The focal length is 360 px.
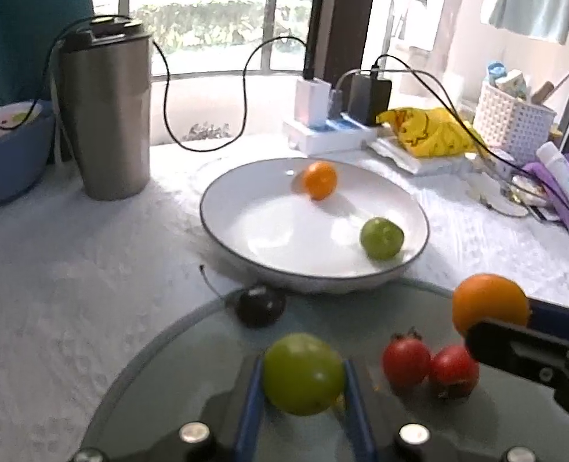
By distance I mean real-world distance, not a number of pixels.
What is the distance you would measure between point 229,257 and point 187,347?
0.062 metres

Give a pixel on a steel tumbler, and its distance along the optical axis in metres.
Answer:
[103,108], 0.262 metres

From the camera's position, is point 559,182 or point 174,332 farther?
point 559,182

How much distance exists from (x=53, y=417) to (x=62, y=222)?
191mm

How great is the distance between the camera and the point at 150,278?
236 millimetres

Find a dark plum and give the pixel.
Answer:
(260, 305)

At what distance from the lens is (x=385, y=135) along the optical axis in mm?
457

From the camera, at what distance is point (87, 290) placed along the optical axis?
220 mm

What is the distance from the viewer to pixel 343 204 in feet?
1.052

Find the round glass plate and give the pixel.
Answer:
(164, 368)

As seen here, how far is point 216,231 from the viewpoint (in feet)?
0.830

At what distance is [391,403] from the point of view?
8.5cm

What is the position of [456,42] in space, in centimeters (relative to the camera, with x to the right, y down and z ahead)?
(104.3, -123.1, 182.4)

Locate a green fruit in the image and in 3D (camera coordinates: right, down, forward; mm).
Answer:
[301, 374], at (5, 45, 105)

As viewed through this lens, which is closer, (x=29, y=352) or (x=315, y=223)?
(x=29, y=352)

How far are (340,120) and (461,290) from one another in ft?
1.210

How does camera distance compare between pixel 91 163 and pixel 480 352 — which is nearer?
pixel 480 352

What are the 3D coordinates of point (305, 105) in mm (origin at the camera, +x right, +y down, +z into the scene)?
(24, -157, 424)

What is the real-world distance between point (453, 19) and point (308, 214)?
7.283ft

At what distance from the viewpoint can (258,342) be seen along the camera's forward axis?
19.9 centimetres

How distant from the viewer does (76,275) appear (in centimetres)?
23.0
